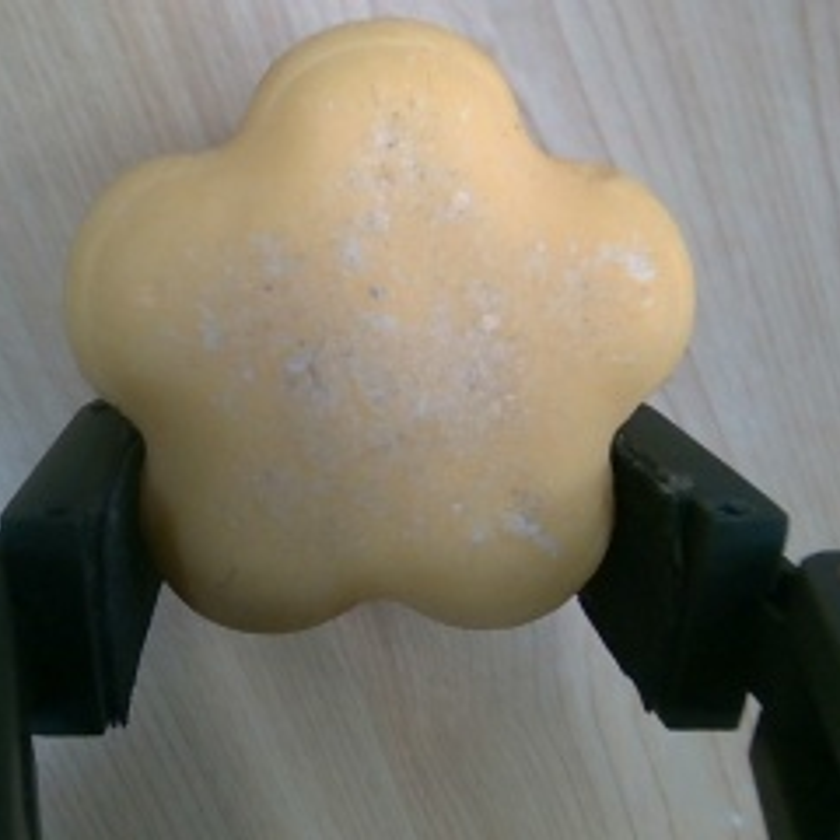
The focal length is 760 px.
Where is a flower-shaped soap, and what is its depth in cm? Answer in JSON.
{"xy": [383, 295], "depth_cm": 7.1}
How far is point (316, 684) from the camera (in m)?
0.124
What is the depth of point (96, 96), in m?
0.105
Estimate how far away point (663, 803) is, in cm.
13.2
